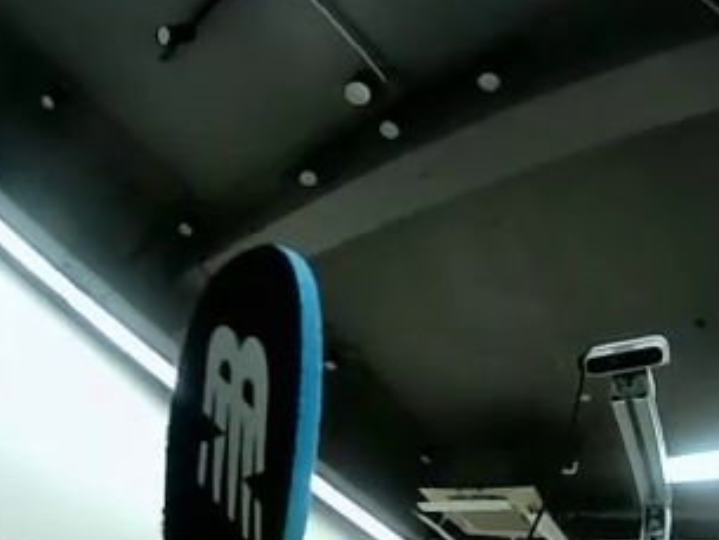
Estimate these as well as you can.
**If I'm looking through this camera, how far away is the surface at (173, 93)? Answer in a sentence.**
In camera coordinates, the surface at (173, 93) has a depth of 2.48 m.

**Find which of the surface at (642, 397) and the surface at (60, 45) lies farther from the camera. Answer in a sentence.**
Between the surface at (642, 397) and the surface at (60, 45), the greater distance from the camera belongs to the surface at (60, 45).

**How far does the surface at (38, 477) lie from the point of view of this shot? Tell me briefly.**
The surface at (38, 477) sits 2.36 m from the camera.

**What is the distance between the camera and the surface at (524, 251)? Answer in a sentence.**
Seen from the camera, the surface at (524, 251) lies at a depth of 2.44 m.

